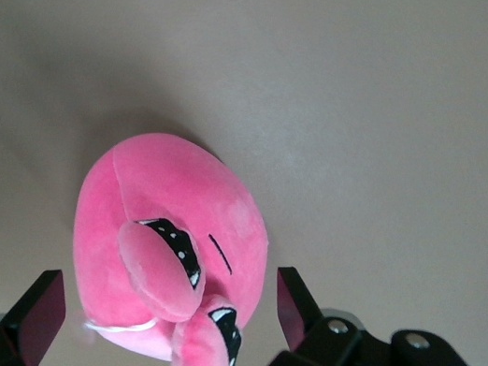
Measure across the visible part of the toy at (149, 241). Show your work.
Actual size ≈ 15.5 cm
Edge pixels: (75, 216), (263, 281)
Size in pixels = √((263 − 75)² + (281 − 216)²) = 199 px
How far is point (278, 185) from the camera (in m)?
0.362
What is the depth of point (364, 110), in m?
0.350
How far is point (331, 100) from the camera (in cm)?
35.0
